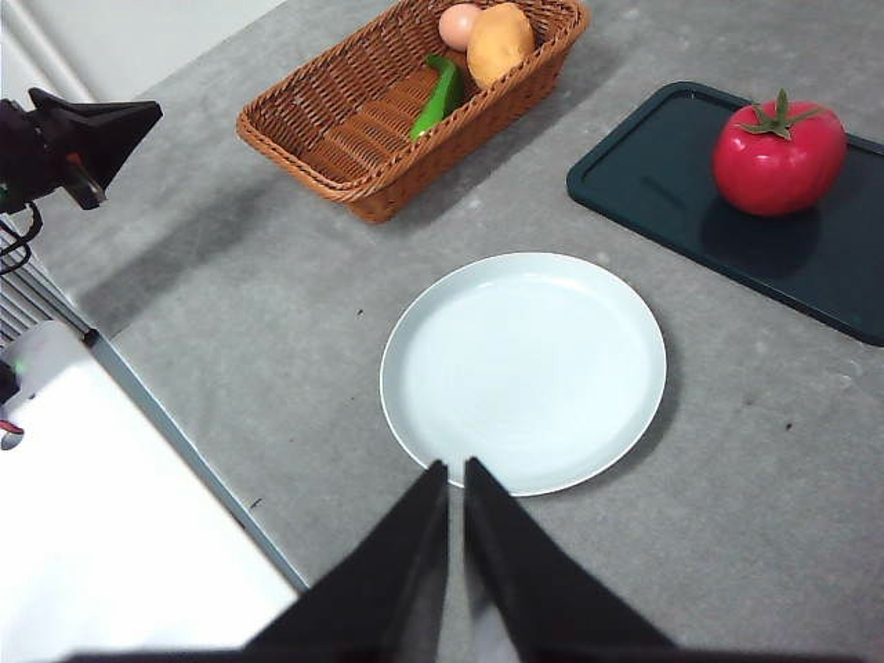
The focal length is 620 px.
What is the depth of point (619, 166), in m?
0.506
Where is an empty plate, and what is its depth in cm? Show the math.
Pixel: (456, 359)
Opposite edges: (392, 329), (656, 411)
Apparent size = √((656 − 392)² + (411 − 329)²) = 276 px
Real size ≈ 18.4 cm
Distance from the camera = focal length × real size ÷ apparent size = 620 × 18.4 ÷ 276 = 41.3 cm
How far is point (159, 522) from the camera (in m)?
0.408
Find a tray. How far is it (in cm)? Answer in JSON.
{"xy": [649, 188], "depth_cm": 48.4}
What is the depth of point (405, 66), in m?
0.627
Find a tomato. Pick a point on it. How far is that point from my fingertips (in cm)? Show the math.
Where the fingertips would meet: pixel (458, 479), depth ≈ 12.3 cm
Tomato: pixel (776, 155), depth ≈ 39.8 cm
Forward = object depth − fingertip depth = 39.8 − 12.3 = 27.5 cm
Right of the fingertips ≈ 20.5 cm
Down from the fingertips ≈ -14.1 cm
Distance = √(forward² + right² + down²) = √(27.5² + 20.5² + (-14.1)²) = 37.1 cm
